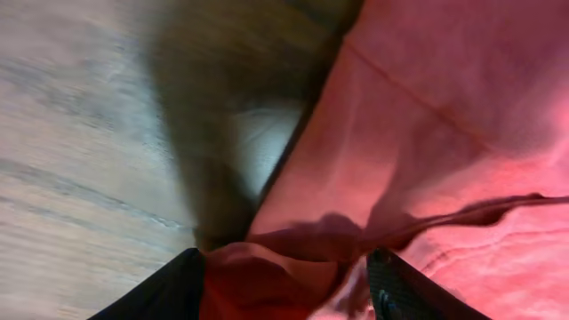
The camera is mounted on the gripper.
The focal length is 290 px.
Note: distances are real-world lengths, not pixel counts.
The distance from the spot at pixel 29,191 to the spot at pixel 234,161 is 2.7 in.
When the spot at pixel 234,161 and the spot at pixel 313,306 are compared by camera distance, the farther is the spot at pixel 313,306.
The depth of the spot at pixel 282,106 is 3.1 in.
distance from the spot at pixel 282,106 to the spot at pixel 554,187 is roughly 3.5 in
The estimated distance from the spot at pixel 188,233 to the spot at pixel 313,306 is 2.1 in.
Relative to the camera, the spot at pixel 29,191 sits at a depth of 3.7 in.
